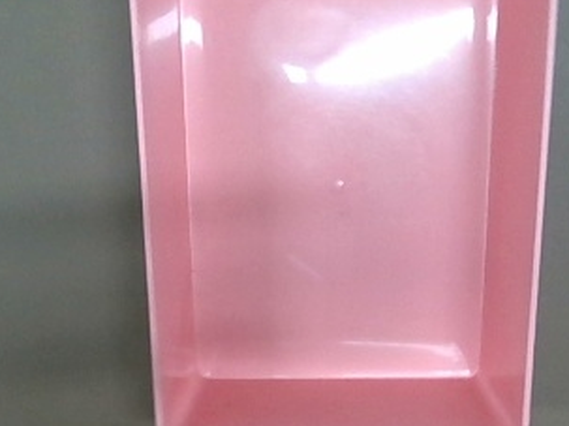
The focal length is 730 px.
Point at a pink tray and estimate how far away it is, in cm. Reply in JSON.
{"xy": [344, 74], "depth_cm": 50.7}
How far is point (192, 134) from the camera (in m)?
0.521
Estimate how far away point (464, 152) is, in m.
0.517
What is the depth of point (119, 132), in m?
0.522
